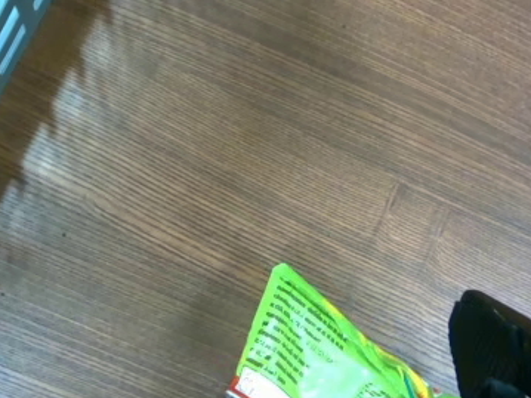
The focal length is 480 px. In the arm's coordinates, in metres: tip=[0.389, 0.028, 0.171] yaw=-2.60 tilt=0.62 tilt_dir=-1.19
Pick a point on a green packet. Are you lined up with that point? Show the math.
Green packet: at (312, 369)
Where the gripper would land if lowered straight down: (174, 258)
Error right in the image ≈ 0.072 m
Error up in the image ≈ -0.055 m
Image right, in the arm's axes = (cos(yaw), sin(yaw)) = (cos(-2.60), sin(-2.60)) = (-0.857, -0.516)
Image up, in the arm's axes = (-sin(yaw), cos(yaw)) = (0.516, -0.857)
Move = error right × image right + error up × image up = 0.072 × (-0.857, -0.516) + (-0.055) × (0.516, -0.857) = (-0.090, 0.010) m
Target = tip + move = (0.389, 0.028) + (-0.090, 0.010) = (0.299, 0.038) m
Distance to move = √((-0.090)² + 0.010²) = 0.091 m
Lined up (within 0.02 m)? 0.091 ≥ 0.02, so no
